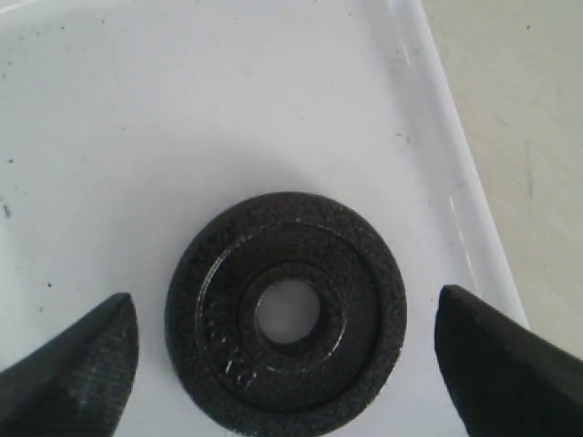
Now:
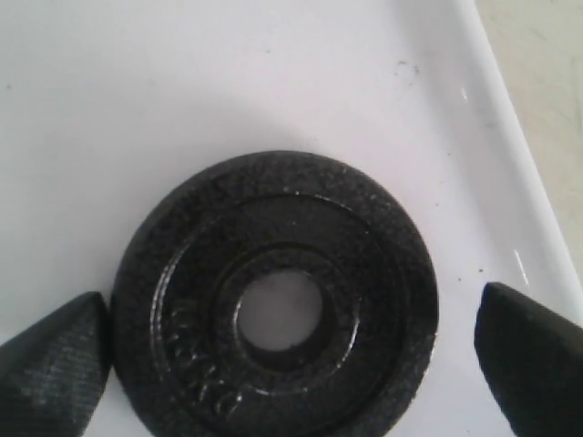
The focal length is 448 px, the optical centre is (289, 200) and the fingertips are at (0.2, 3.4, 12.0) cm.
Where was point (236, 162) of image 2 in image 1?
[264, 198]
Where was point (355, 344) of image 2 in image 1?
[342, 339]
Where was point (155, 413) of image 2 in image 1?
[193, 378]
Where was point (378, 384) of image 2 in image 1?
[358, 372]
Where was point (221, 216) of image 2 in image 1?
[251, 236]
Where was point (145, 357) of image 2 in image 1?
[190, 335]
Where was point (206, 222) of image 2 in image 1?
[239, 240]
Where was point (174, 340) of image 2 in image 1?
[210, 326]
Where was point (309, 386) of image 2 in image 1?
[306, 368]
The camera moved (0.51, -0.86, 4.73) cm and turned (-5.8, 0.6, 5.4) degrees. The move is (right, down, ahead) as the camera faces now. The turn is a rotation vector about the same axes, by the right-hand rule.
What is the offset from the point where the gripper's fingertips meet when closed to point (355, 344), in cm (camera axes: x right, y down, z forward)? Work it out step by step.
Same point in image 1: (342, 339)
Lens distortion: small
Corrected for the turn = (342, 339) rotated by (5.8, -0.6, -5.4) degrees = (346, 285)
Shift in y = 285 - 344 = -59 px
Pixels from centre = 285 - 200 = 85 px
Depth = (focal length * move down - pixels from centre * move ahead) / shift = (448 * (-0.86) - 85 * 4.73) / (-59) = (-385.28 - 402.05) / (-59) = -787.33 / (-59) = 13.3 cm
Right of the camera = (x - centre x) * depth / focal length = (355 - 289) * 13.3 / 448 = 2.0 cm
Down from the camera = (y - centre y) * depth / focal length = (344 - 200) * 13.3 / 448 = 4.3 cm
Offset = (right, down, depth) - fingertips = (2.0, 4.3, 13.3) - (0.2, 3.4, 12.0) = (1.8, 0.9, 1.3) cm
Between the fingers? maybe
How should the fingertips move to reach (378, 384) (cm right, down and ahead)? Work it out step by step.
Same point in image 1: (358, 372)
Lens distortion: small
Corrected for the turn = (358, 372) rotated by (5.8, -0.6, -5.4) degrees = (364, 315)
Shift in y = 315 - 384 = -69 px
Pixels from centre = 315 - 200 = 115 px
Depth = (focal length * move down - pixels from centre * move ahead) / shift = (448 * (-0.86) - 115 * 4.73) / (-69) = (-385.28 - 543.95) / (-69) = -929.23 / (-69) = 13.5 cm
Right of the camera = (x - centre x) * depth / focal length = (378 - 289) * 13.5 / 448 = 2.7 cm
Down from the camera = (y - centre y) * depth / focal length = (384 - 200) * 13.5 / 448 = 5.5 cm
Offset = (right, down, depth) - fingertips = (2.7, 5.5, 13.5) - (0.2, 3.4, 12.0) = (2.5, 2.1, 1.5) cm
Between the fingers? no
